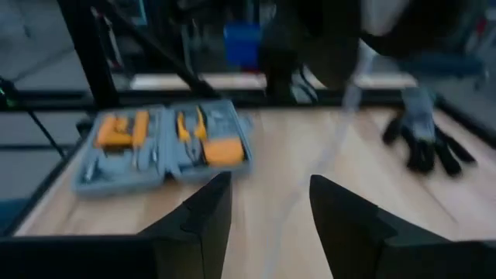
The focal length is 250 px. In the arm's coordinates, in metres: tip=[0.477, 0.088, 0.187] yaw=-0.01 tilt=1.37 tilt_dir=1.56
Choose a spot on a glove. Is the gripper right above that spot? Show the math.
Glove: at (443, 146)
Going straight down, the gripper lands: below the image
Error right in the image ~ 0.312 m
Error up in the image ~ 0.262 m
Image right, in the arm's axes = (cos(yaw), sin(yaw)) = (cos(-0.01), sin(-0.01)) = (1.000, -0.010)
Image up, in the arm's axes = (-sin(yaw), cos(yaw)) = (0.010, 1.000)
Move = error right * image right + error up * image up = 0.312 * (1.000, -0.010) + 0.262 * (0.010, 1.000) = (0.315, 0.259) m
New position = tip + move = (0.477, 0.088) + (0.315, 0.259) = (0.792, 0.347) m
Distance to move = sqrt(0.315**2 + 0.259**2) = 0.408 m
Lined up (within 0.02 m)? 0.408 >= 0.02, so no
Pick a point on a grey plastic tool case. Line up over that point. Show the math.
Grey plastic tool case: at (128, 179)
Going straight down, the gripper lands: below the image
Error right in the image ~ -0.174 m
Error up in the image ~ 0.172 m
Image right, in the arm's axes = (cos(yaw), sin(yaw)) = (cos(-0.01), sin(-0.01)) = (1.000, -0.010)
Image up, in the arm's axes = (-sin(yaw), cos(yaw)) = (0.010, 1.000)
Move = error right * image right + error up * image up = -0.174 * (1.000, -0.010) + 0.172 * (0.010, 1.000) = (-0.172, 0.174) m
New position = tip + move = (0.477, 0.088) + (-0.172, 0.174) = (0.305, 0.262) m
Distance to move = sqrt((-0.172)**2 + 0.174**2) = 0.245 m
Lined up already (within 0.02 m)? 0.245 >= 0.02, so no
